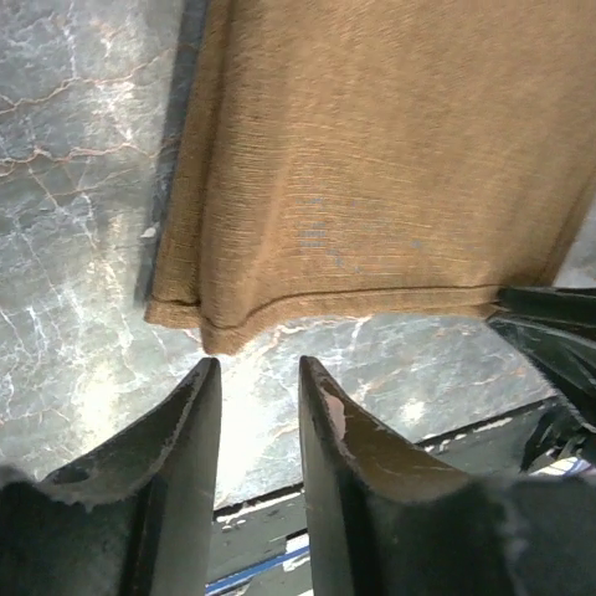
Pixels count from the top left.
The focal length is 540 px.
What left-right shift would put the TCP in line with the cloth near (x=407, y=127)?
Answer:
Best guess: 0.058m right.
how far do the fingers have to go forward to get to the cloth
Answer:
About 0.100m along the axis.
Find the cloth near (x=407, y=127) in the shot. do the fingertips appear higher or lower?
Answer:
In the shot, the fingertips appear lower than the cloth near (x=407, y=127).
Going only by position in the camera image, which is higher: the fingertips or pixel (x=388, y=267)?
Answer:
Pixel (x=388, y=267) is higher in the camera image.
